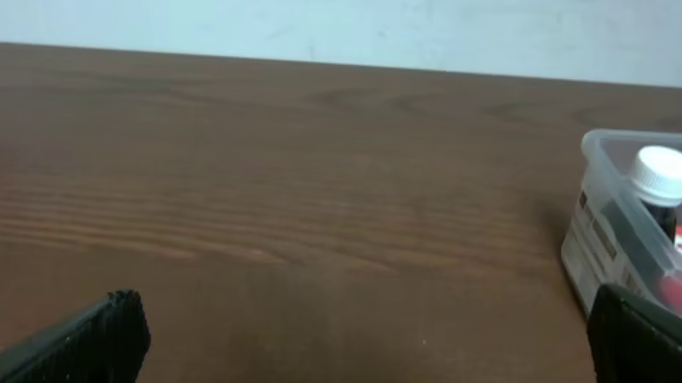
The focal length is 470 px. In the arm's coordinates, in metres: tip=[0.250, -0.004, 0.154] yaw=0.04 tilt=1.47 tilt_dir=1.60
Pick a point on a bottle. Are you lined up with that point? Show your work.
Bottle: pixel (662, 173)
Spot straight below the gripper: below the picture
Error right in the picture ≈ 0.166 m
Error up in the picture ≈ 0.135 m
Picture right, in the arm's axes = (cos(yaw), sin(yaw)) = (cos(0.04), sin(0.04)) = (0.999, 0.040)
Picture up, in the arm's axes = (-sin(yaw), cos(yaw)) = (-0.040, 0.999)
Move = error right × picture right + error up × picture up = 0.166 × (0.999, 0.040) + 0.135 × (-0.040, 0.999) = (0.160, 0.142) m
Target = tip + move = (0.250, -0.004) + (0.160, 0.142) = (0.410, 0.138) m
Length of the move = √(0.160² + 0.142²) = 0.214 m
Lined up (within 0.02 m)? 0.214 ≥ 0.02, so no
